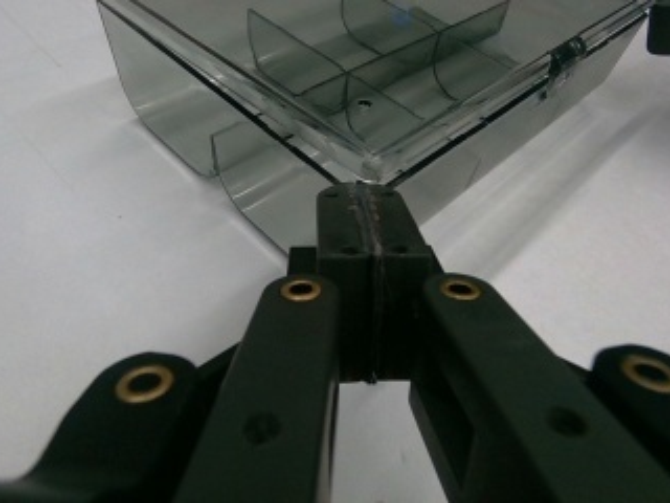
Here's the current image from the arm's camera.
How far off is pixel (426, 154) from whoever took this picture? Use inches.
4.3 inches

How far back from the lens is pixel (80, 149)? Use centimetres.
16.6 centimetres

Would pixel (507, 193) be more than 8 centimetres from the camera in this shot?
yep

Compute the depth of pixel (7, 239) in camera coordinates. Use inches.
5.5 inches

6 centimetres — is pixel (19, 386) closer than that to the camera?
nope

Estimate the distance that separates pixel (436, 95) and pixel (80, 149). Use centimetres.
15.2 centimetres

